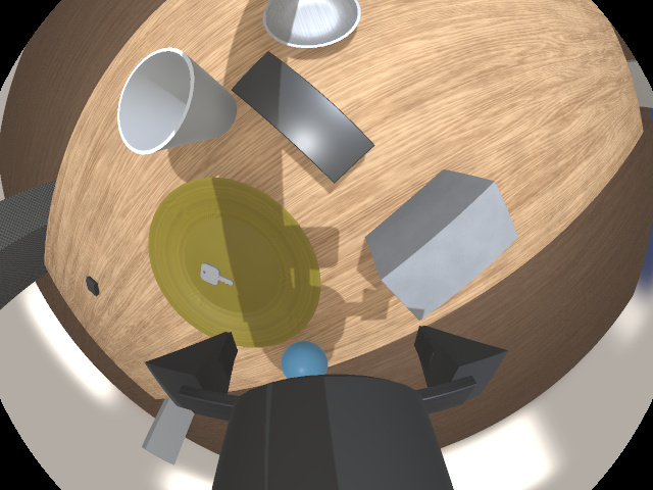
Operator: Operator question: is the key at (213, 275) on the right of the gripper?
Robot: No
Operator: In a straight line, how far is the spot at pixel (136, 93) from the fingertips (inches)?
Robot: ~9 in
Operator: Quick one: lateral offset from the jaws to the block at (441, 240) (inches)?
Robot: Right by 3 in
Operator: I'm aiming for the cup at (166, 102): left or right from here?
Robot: Left
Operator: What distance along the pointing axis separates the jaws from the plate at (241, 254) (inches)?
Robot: ~6 in
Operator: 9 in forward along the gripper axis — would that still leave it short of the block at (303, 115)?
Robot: No
